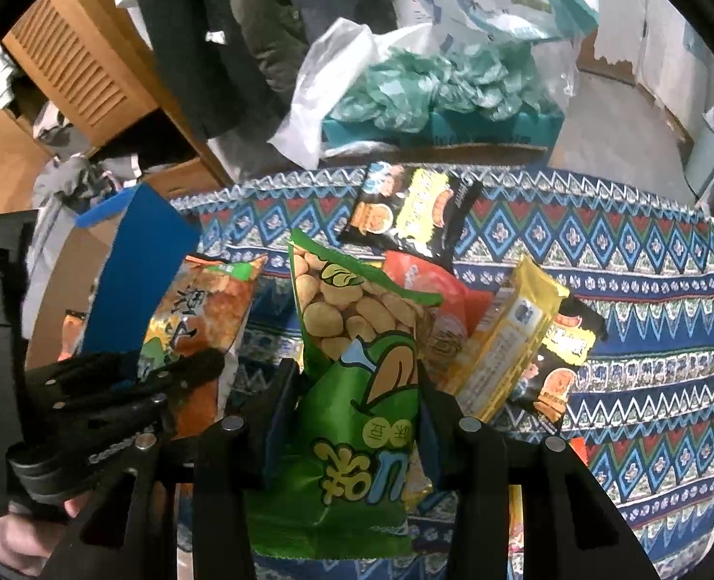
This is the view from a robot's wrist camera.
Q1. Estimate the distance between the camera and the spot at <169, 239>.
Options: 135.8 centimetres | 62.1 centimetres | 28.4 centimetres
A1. 28.4 centimetres

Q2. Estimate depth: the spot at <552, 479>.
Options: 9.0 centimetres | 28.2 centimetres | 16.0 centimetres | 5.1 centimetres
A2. 5.1 centimetres

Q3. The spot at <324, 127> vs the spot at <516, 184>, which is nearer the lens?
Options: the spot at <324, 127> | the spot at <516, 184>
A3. the spot at <516, 184>

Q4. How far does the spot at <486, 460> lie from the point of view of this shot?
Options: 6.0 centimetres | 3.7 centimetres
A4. 6.0 centimetres

